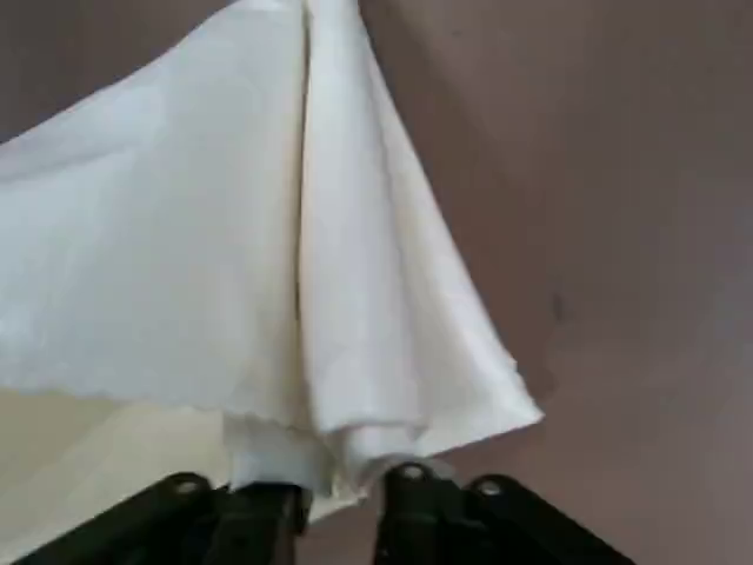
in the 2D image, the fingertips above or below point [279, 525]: Above.
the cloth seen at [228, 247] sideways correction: Left: 3.6 cm.
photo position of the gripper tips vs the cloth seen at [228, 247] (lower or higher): Lower.
